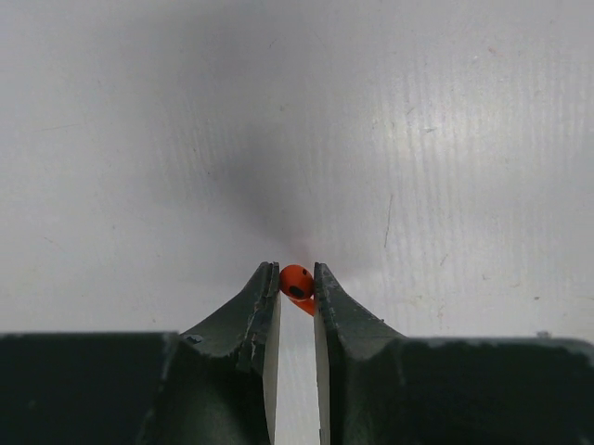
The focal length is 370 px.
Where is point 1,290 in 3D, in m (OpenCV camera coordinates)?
(-0.152, 0.033, 0.184)

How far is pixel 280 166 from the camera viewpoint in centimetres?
15.5

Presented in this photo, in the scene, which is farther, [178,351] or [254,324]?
[254,324]

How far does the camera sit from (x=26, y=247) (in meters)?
0.176

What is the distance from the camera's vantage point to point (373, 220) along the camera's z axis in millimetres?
159

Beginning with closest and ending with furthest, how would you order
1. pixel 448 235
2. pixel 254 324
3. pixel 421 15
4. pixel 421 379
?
1. pixel 421 379
2. pixel 254 324
3. pixel 421 15
4. pixel 448 235

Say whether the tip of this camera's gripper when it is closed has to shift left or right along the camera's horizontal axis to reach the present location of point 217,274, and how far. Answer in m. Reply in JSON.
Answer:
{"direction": "left", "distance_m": 0.038}

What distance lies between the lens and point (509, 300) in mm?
165

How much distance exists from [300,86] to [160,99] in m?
0.058

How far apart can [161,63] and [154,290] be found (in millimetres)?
104

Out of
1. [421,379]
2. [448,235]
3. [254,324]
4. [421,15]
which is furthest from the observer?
[448,235]

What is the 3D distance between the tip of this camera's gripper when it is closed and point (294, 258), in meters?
0.018

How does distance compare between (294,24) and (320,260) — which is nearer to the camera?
(294,24)

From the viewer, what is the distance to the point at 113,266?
175mm

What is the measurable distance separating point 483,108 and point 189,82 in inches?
4.62

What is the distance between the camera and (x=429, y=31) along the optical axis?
0.135m

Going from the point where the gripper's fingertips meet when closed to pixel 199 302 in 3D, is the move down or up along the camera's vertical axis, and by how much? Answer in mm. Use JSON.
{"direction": "down", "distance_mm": 19}

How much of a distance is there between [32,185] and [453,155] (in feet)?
0.612

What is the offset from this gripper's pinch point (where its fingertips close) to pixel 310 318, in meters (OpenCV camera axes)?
(0.006, 0.027, 0.026)

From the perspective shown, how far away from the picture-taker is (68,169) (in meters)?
0.162

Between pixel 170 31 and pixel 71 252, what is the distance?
0.370 feet

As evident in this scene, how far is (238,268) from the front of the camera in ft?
0.560

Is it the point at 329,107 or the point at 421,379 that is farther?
the point at 329,107

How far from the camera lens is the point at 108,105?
152mm

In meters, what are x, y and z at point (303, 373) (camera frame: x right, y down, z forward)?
(0.003, 0.075, 0.186)

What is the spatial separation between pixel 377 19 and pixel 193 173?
0.315ft

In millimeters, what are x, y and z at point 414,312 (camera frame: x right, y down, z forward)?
(55, 41, 171)
